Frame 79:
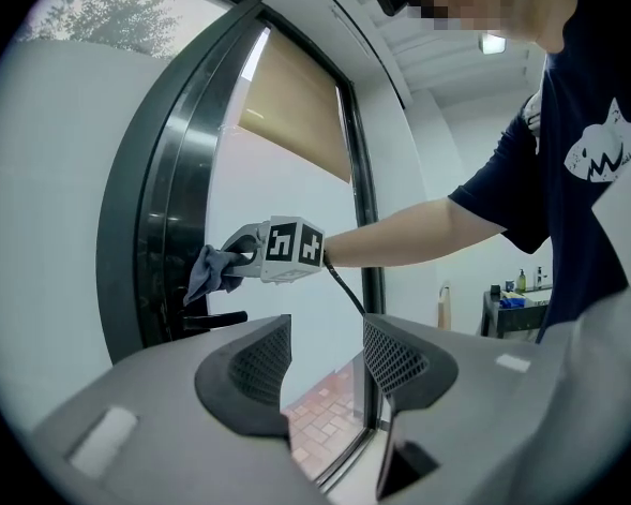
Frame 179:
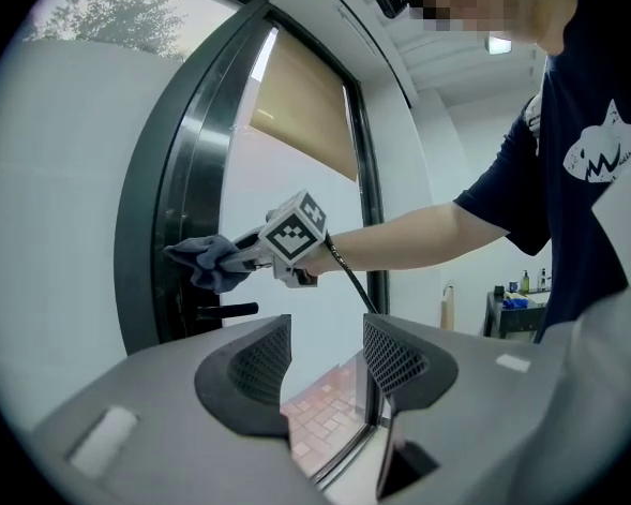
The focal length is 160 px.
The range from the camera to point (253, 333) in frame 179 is 0.07 m.
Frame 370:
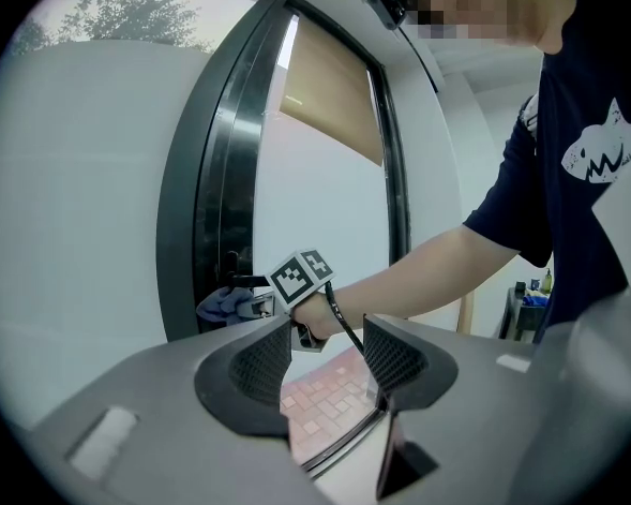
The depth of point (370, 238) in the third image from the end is 0.25 m.
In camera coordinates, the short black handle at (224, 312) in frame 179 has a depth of 0.31 m.
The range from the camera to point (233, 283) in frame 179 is 0.28 m.
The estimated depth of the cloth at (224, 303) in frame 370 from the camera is 0.28 m.
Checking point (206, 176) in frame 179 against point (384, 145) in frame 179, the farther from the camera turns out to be point (384, 145) in frame 179.
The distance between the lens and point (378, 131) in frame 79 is 0.79 m.
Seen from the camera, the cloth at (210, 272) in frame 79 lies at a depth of 0.25 m.
